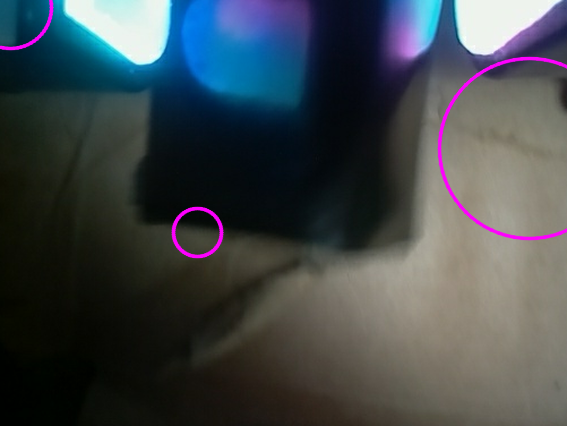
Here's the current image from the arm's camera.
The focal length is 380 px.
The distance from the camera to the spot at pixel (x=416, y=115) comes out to 7.7 centimetres.
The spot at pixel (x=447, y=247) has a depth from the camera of 8.0 centimetres.
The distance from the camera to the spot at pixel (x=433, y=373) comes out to 8.5 centimetres.
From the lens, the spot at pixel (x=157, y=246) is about 9.4 centimetres away.
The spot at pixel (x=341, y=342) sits 8.8 centimetres from the camera.
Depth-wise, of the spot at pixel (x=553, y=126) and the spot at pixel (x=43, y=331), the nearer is the spot at pixel (x=553, y=126).
